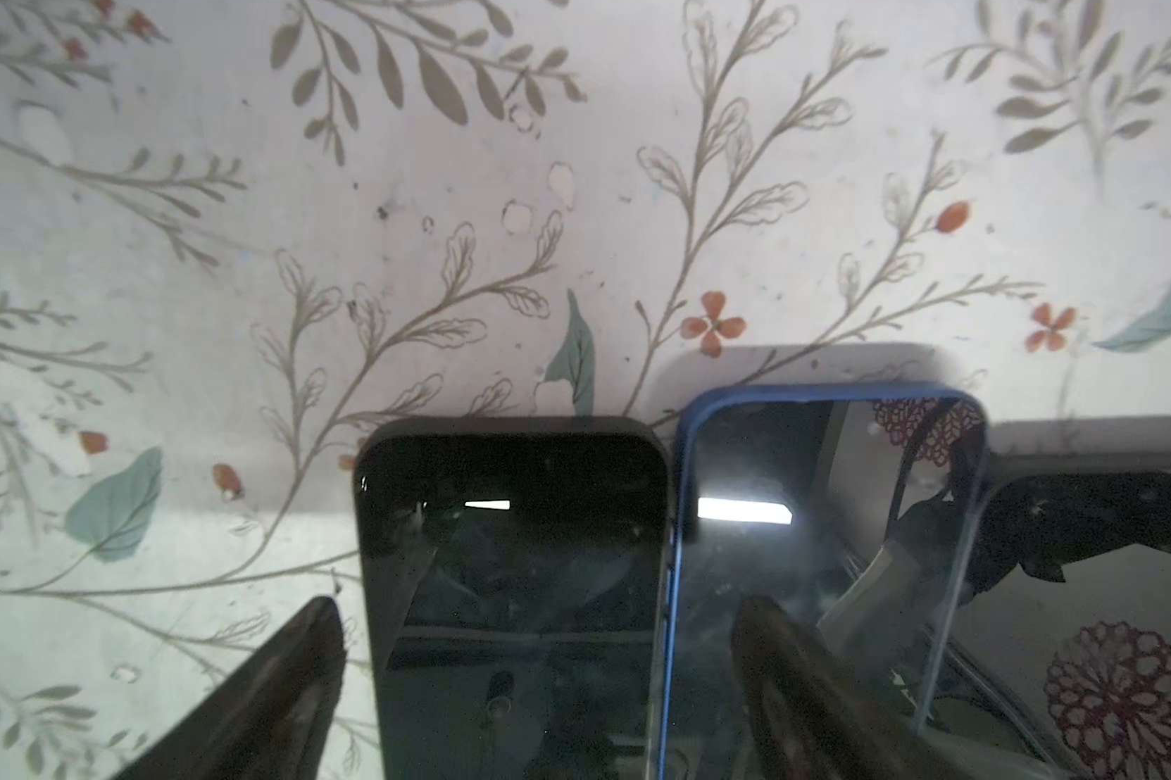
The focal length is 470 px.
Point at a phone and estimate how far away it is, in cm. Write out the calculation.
Pixel: (516, 517)
Opposite edges: (365, 599), (665, 599)
Span in pixels = 665 - 365 = 300 px
Real span ≈ 7.3 cm
Distance = focal length · real span / span in pixels = 470 · 7.3 / 300 = 11.4 cm
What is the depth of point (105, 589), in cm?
11.6
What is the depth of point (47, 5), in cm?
8.7
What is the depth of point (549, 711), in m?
0.13
